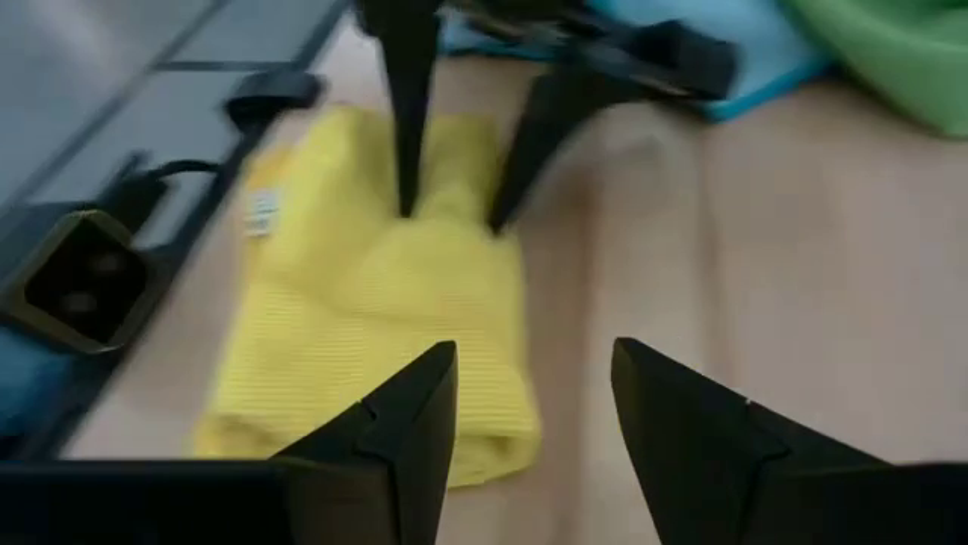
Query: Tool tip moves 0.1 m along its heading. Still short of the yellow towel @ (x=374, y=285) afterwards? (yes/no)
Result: no
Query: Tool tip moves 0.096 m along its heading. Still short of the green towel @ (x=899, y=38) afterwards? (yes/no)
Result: yes
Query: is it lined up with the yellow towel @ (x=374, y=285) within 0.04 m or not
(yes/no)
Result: no
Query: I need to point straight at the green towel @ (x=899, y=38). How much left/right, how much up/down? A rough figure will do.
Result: About 0.17 m right and 0.08 m up.
